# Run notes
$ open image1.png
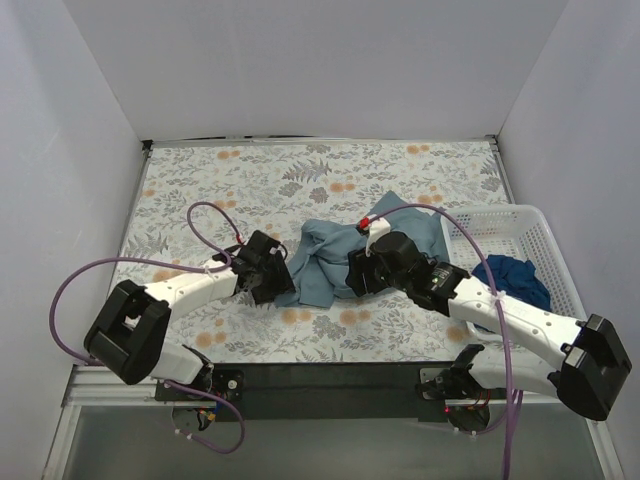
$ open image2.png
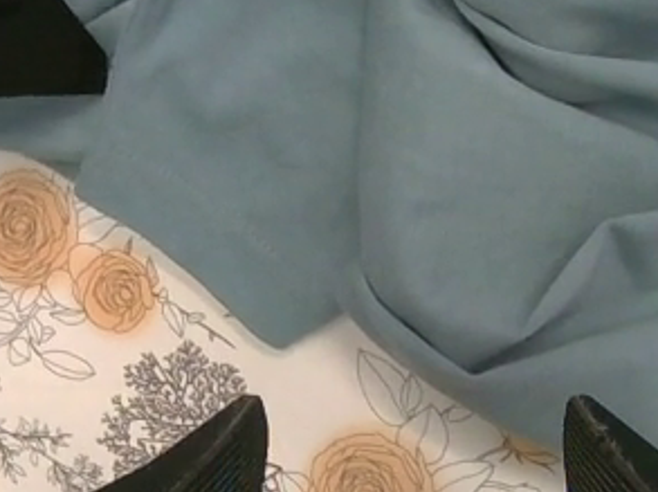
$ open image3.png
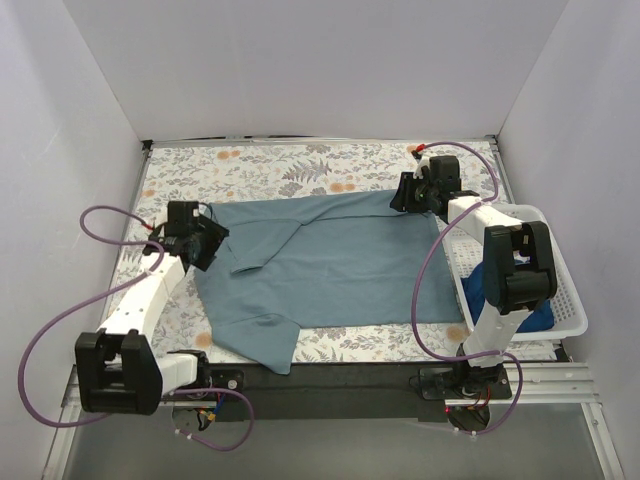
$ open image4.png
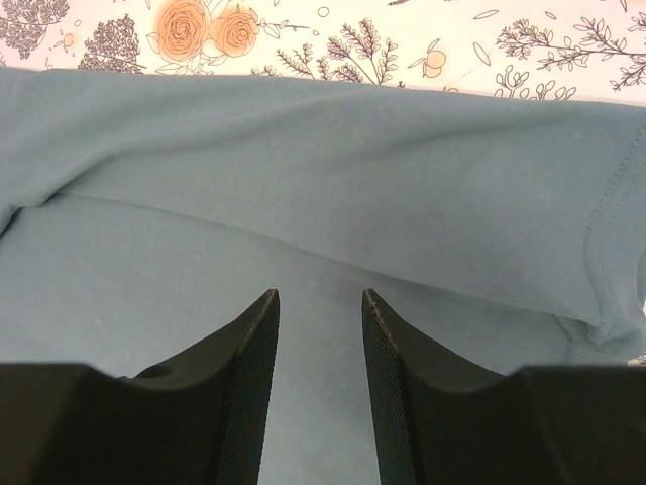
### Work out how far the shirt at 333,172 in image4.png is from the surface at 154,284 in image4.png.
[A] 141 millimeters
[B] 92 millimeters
A

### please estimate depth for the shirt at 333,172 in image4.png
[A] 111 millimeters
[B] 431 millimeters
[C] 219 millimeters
C

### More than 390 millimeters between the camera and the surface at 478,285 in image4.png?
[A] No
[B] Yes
A

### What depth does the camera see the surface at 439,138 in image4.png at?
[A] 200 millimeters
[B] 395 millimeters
A

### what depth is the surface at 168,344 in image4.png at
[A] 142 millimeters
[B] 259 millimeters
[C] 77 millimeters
B

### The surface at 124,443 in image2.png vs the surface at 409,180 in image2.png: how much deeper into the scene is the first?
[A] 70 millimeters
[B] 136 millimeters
A

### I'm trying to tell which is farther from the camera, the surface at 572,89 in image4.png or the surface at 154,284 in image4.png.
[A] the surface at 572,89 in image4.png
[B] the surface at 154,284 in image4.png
B

